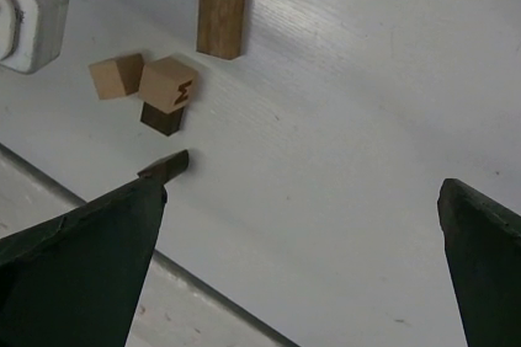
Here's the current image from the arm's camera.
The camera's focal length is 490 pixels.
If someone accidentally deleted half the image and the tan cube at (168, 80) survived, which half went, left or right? Right.
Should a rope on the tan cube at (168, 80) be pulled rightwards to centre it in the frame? Yes.
